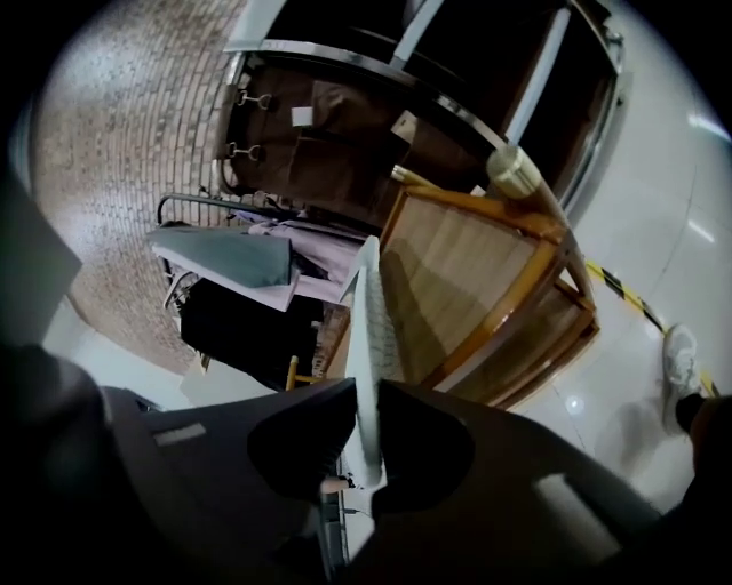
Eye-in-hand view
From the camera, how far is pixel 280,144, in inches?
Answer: About 10 inches
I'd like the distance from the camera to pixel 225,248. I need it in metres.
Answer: About 0.34 metres
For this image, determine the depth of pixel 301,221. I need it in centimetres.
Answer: About 51 centimetres
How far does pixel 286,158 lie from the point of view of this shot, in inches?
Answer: About 11 inches
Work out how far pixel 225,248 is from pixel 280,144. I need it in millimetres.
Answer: About 261 millimetres
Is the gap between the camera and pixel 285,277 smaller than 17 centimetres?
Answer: No
